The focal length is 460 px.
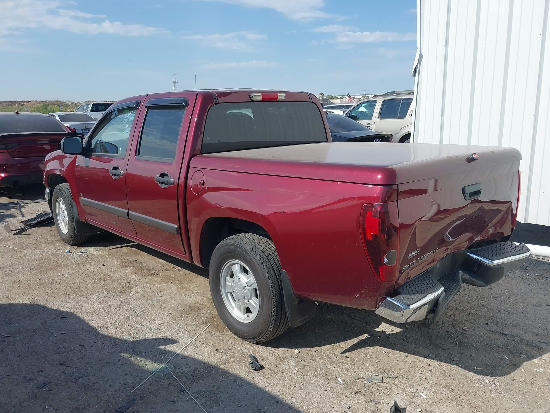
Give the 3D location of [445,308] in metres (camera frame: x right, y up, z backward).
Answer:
(1.34, -0.80, -3.60)

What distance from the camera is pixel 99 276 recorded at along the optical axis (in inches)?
198

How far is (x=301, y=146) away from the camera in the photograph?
14.2 feet

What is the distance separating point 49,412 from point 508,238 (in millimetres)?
3579

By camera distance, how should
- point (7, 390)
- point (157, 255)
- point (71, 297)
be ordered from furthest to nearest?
point (157, 255)
point (71, 297)
point (7, 390)

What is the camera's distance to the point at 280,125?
15.1 feet

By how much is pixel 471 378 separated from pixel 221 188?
220cm

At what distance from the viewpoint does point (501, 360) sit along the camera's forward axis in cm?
334

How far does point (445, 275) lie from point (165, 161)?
8.21 ft

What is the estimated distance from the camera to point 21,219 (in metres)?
7.51

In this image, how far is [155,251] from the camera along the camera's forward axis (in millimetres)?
5835

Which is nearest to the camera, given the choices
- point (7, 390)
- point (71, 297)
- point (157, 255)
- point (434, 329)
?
point (7, 390)

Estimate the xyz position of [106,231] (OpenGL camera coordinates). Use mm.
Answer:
(-2394, -357, -6515)

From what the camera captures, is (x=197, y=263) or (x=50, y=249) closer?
(x=197, y=263)

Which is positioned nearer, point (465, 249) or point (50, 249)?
point (465, 249)

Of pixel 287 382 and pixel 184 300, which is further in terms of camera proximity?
pixel 184 300

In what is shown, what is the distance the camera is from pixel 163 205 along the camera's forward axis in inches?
161

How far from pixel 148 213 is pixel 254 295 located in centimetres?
150

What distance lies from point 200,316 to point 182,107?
1.86 meters

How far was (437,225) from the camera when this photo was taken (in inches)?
112

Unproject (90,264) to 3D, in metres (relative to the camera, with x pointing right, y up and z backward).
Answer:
(-2.18, -0.68, -5.42)

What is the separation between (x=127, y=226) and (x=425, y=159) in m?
3.20

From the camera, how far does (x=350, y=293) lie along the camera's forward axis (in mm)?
2824
